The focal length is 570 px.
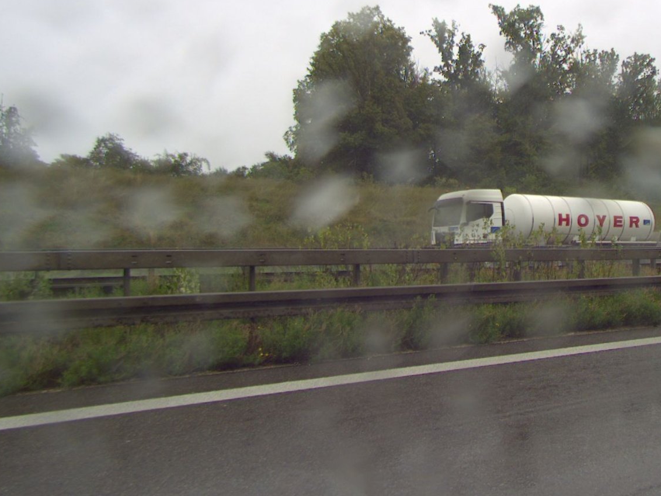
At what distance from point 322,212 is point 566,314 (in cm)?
2770

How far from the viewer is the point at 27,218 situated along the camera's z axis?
29796mm

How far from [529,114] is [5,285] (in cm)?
6279

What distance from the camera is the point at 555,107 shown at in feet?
237

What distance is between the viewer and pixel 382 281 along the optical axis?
839 cm

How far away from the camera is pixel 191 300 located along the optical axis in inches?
259

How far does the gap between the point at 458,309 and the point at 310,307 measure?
1905 mm

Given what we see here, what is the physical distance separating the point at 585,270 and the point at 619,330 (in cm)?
136

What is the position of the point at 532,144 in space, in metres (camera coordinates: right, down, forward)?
(23.12, -11.44, 63.19)

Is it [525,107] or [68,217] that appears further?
[525,107]

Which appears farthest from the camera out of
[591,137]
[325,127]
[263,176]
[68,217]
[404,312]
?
[591,137]

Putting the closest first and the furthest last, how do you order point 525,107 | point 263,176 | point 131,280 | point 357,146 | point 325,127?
1. point 131,280
2. point 263,176
3. point 357,146
4. point 325,127
5. point 525,107

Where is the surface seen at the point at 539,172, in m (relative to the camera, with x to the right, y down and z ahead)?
(22.26, -7.73, 58.66)

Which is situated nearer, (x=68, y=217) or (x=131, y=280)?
(x=131, y=280)

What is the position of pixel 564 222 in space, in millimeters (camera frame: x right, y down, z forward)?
(10541, -1095, 24632)

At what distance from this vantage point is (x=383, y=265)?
26.2 ft

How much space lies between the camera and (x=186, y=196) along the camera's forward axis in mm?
34813

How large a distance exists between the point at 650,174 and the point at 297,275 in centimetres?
7481

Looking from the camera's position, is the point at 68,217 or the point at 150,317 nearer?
the point at 150,317

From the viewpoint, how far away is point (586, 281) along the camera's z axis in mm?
8634

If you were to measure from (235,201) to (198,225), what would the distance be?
3.80 m

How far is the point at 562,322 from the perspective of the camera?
8.15 m

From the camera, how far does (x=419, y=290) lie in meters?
7.48
